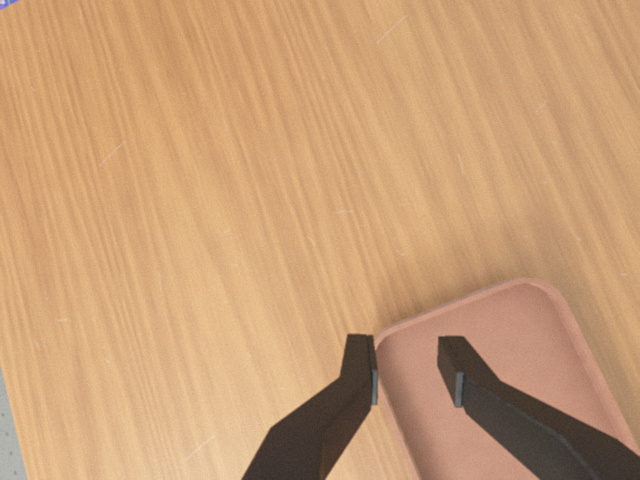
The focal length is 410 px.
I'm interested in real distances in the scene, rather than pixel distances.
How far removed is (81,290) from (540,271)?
215 mm

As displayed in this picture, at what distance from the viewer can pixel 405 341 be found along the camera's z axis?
0.175 meters

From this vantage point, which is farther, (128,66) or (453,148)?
(128,66)

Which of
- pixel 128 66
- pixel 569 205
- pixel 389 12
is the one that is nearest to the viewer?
pixel 569 205

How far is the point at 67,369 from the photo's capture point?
0.672ft

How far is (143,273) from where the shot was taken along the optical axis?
20.2cm

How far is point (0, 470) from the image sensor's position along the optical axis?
0.207 m

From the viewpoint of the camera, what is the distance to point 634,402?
161 mm

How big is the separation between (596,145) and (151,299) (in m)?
0.211

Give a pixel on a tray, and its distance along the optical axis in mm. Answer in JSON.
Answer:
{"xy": [520, 355], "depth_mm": 167}

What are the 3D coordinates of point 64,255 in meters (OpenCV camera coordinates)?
(-0.131, 0.008, 0.210)

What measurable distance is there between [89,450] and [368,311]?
0.497 ft

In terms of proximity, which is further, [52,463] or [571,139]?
[52,463]

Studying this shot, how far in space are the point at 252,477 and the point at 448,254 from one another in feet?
0.431

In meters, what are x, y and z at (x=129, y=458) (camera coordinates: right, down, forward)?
(-0.091, 0.104, 0.195)

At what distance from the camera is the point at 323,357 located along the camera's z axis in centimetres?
18.3

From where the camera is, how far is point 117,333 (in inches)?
7.94

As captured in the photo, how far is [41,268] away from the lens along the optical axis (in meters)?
0.212
